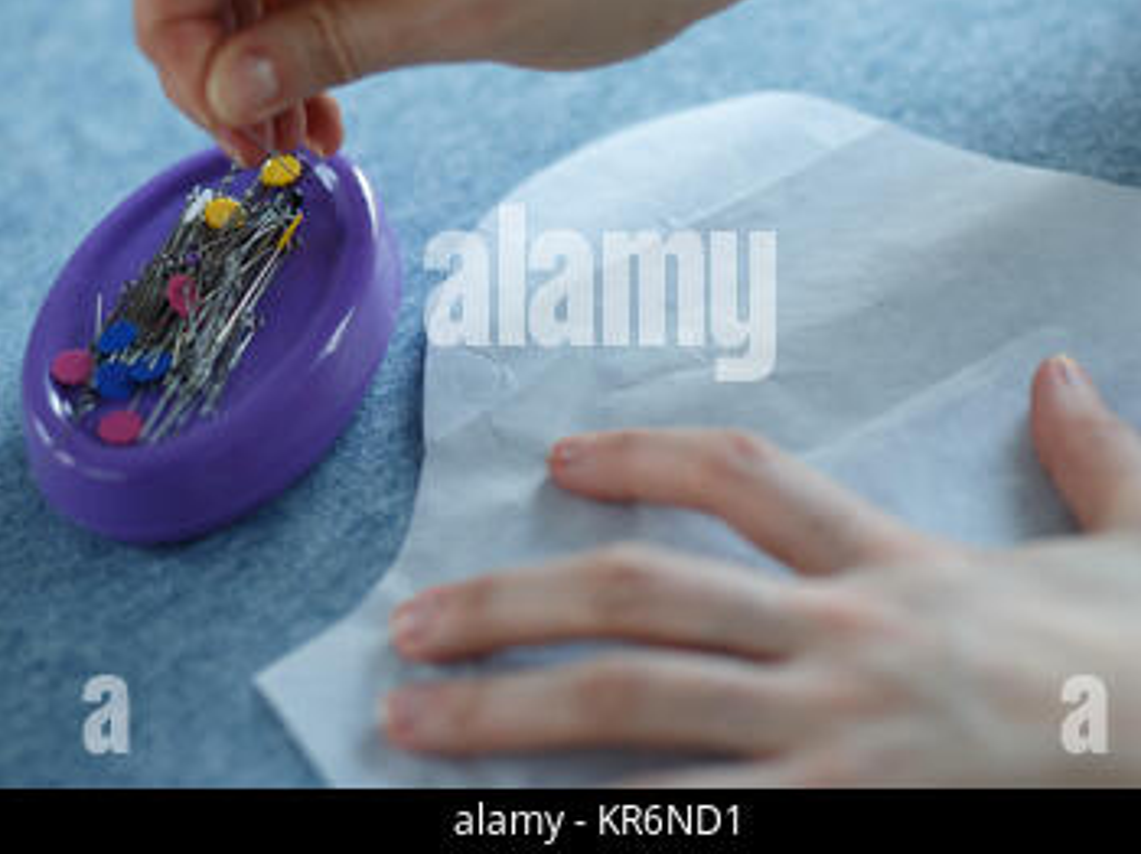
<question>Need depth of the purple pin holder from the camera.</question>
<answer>45.8 cm</answer>
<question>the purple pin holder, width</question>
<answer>7.2 cm</answer>
